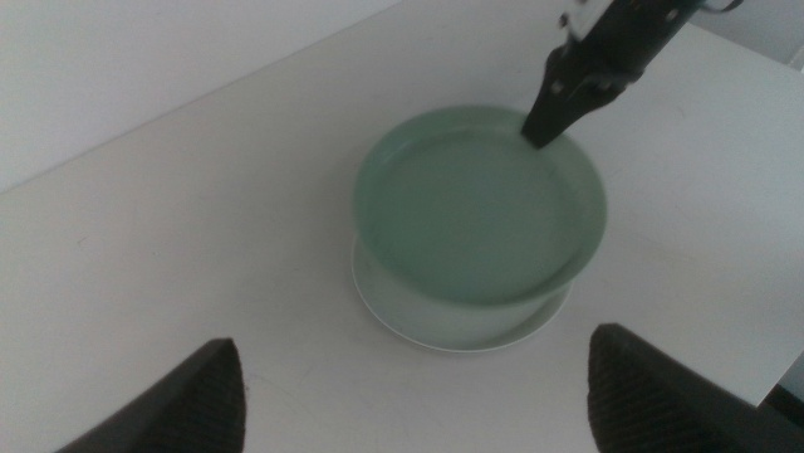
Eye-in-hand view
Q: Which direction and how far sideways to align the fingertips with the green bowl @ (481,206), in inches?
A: Roughly 2.3 in to the right for the green bowl @ (481,206).
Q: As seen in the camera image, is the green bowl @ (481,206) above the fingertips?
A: Yes.
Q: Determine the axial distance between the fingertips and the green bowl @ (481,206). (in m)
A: About 0.322 m, forward only.
